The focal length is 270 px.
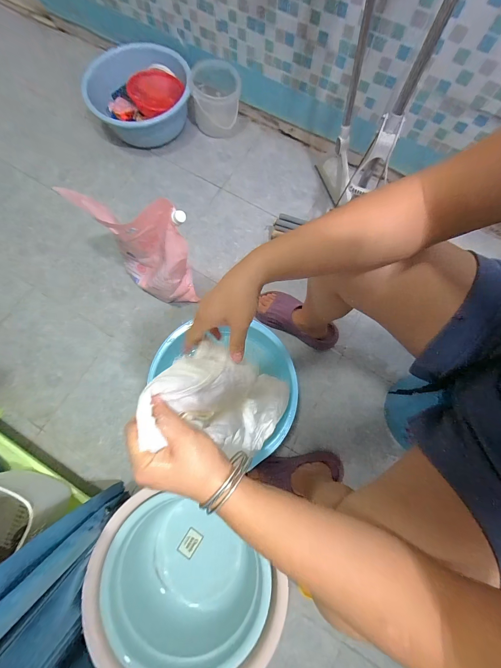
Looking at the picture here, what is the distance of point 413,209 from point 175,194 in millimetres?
841

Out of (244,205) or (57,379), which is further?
(244,205)

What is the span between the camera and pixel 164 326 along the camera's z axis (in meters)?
0.812

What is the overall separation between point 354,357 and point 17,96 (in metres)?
1.697

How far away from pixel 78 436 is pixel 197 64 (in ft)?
4.116

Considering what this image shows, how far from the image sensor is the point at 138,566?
65.6 centimetres

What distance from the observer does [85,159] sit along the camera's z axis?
3.135 ft

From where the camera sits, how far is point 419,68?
47.3 centimetres

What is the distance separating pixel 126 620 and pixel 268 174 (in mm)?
1261

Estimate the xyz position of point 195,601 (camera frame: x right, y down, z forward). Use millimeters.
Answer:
(-126, 614, 624)

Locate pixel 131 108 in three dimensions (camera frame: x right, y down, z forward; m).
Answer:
(-0.435, -0.821, 0.991)

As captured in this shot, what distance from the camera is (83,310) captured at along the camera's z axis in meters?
0.821

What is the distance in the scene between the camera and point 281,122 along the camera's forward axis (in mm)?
955

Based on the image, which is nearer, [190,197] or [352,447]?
[352,447]

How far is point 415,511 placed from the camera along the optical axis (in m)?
0.318

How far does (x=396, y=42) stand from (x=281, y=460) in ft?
3.452

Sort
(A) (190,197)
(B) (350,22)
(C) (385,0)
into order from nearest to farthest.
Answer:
(C) (385,0)
(B) (350,22)
(A) (190,197)

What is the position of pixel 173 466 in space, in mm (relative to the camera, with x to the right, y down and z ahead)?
(-65, 113, 232)

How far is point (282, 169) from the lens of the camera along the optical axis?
0.952 m

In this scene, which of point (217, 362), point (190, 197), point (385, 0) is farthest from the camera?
point (190, 197)

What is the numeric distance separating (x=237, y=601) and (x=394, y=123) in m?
1.090

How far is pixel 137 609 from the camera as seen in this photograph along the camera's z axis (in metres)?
0.590
